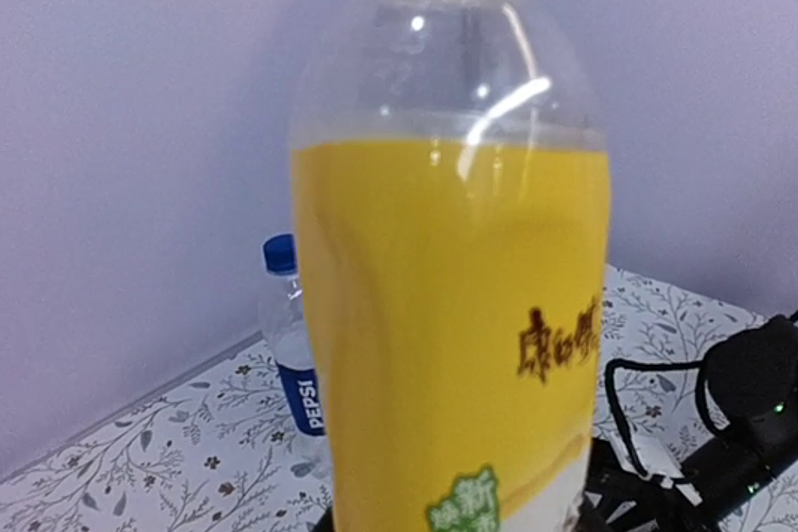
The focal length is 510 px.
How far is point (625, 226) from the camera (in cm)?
80.4
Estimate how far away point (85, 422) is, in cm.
46.6
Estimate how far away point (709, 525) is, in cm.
27.4
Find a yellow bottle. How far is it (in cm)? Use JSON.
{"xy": [450, 365], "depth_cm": 4.7}
